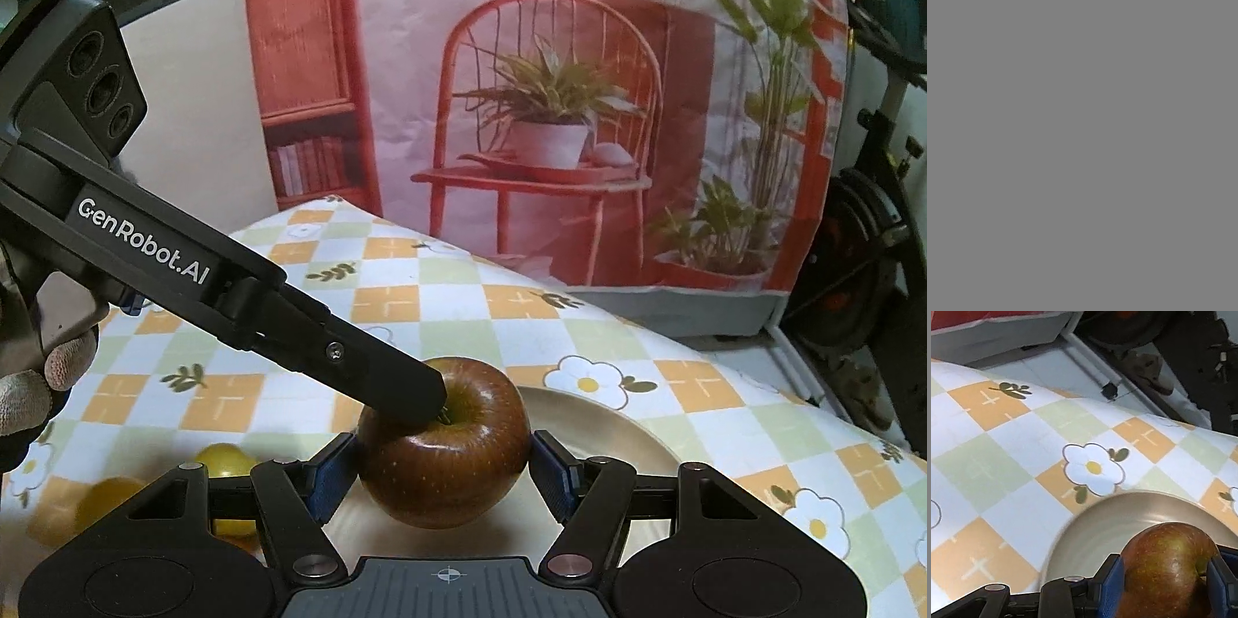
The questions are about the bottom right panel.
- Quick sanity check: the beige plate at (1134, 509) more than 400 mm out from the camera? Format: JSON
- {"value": false}
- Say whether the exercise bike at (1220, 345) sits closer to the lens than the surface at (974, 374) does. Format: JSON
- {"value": false}
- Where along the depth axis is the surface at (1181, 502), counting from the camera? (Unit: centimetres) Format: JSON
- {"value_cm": 27.4}
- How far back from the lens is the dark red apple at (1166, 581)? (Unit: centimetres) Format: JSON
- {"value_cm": 14.2}
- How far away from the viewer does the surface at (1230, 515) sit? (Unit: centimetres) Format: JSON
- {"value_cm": 33.1}
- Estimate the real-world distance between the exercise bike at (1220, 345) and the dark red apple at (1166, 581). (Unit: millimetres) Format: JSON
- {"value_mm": 932}
